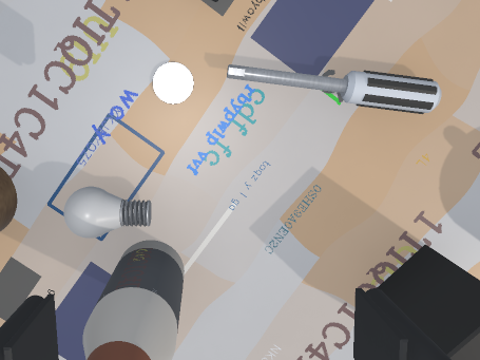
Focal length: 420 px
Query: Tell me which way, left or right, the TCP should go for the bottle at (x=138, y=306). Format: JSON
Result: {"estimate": "left"}
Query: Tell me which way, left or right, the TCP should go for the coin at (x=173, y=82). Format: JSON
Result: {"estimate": "left"}
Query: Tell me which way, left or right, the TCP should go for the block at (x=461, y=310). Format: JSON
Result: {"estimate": "right"}
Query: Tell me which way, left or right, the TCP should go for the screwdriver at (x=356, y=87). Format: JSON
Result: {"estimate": "right"}
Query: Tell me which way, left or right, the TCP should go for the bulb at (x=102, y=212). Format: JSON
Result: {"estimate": "left"}
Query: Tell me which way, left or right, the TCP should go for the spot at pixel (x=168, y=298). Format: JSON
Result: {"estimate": "left"}
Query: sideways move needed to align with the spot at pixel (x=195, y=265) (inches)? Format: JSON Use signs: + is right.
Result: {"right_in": -0.2}
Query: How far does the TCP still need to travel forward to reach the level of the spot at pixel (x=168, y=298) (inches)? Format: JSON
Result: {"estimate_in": 3.1}
